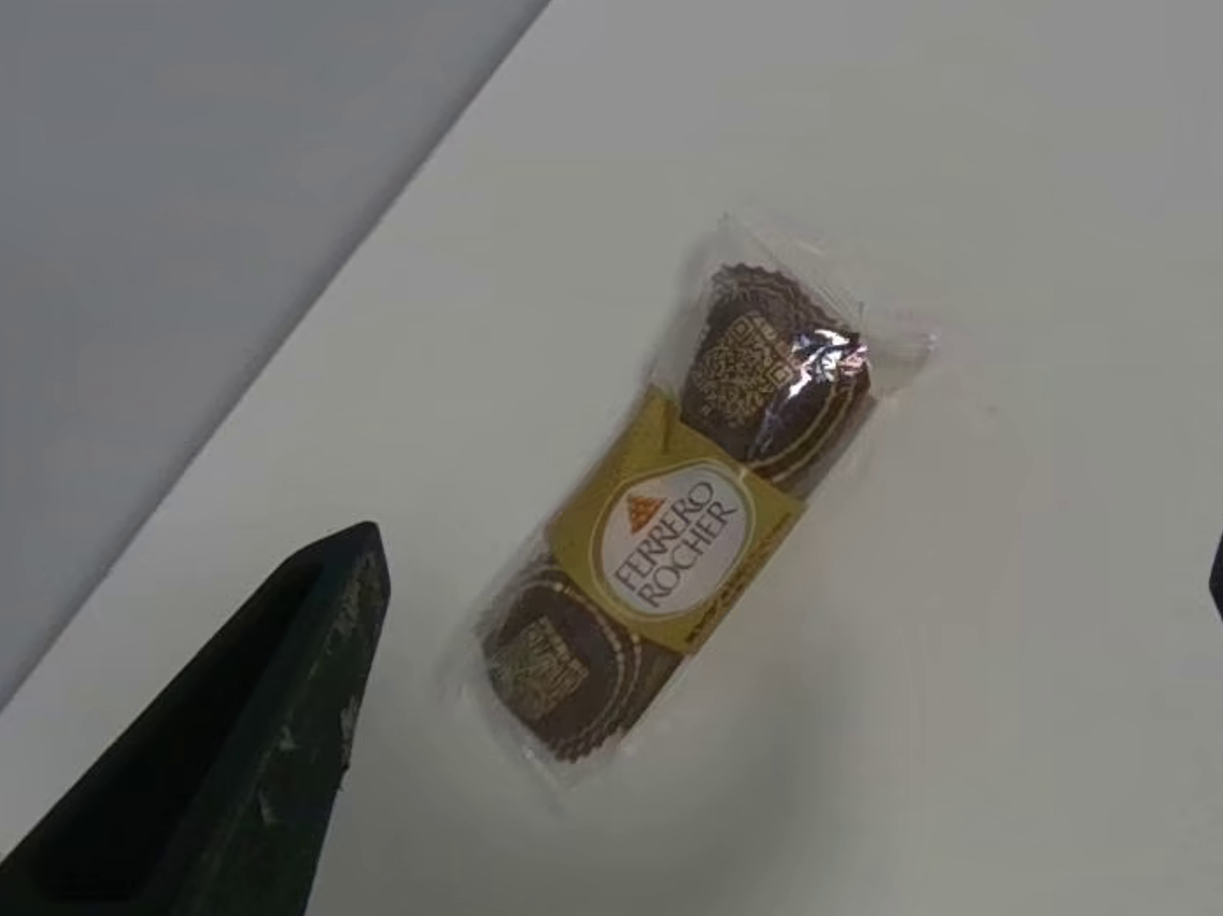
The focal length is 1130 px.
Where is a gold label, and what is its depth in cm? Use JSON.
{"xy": [673, 522], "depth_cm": 23.1}
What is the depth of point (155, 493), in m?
0.323
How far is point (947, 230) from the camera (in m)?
0.253
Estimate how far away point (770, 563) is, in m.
0.263
